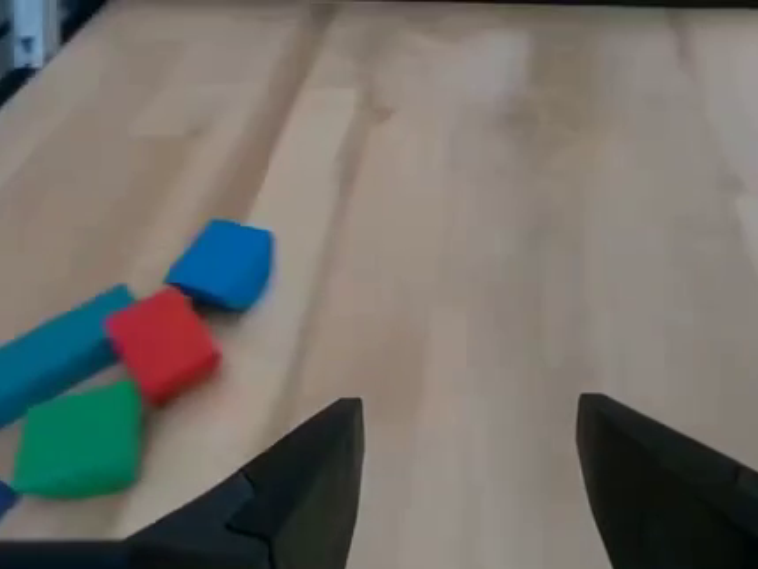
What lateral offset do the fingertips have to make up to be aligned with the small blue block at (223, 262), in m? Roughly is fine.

Left by 0.09 metres

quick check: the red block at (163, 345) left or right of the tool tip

Left

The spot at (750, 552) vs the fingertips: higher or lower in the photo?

Lower

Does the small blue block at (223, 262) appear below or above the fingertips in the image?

Above

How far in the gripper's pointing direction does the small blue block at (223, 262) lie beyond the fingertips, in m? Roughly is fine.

Approximately 0.13 metres

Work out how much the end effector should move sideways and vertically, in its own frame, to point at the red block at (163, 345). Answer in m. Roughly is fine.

Left by 0.10 metres, then down by 0.03 metres

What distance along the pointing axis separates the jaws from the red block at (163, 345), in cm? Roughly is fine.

Approximately 10 centimetres

